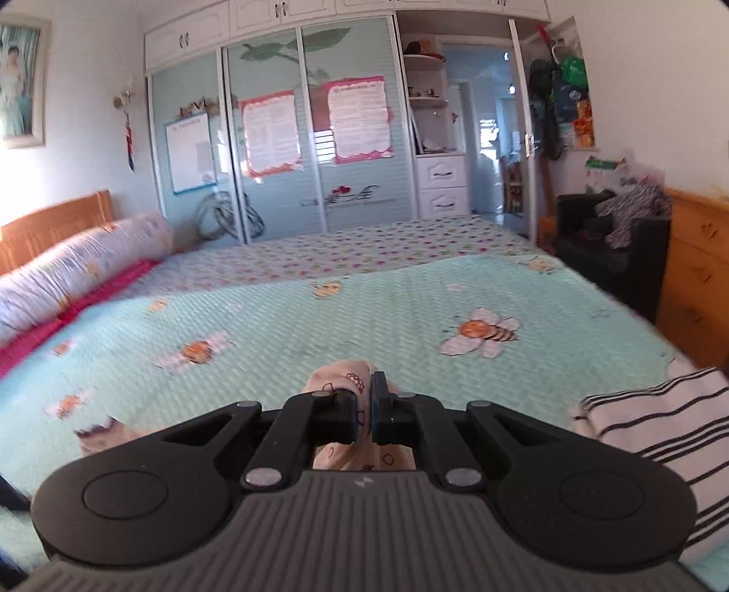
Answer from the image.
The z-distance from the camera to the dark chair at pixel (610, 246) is 122.4 cm.
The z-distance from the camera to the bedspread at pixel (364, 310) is 70.5 cm.
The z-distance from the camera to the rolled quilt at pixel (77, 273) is 89.7 cm.
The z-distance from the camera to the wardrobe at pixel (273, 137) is 213.9 cm.
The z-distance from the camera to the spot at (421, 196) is 225.6 cm.
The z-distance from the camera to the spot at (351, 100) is 202.1 cm.
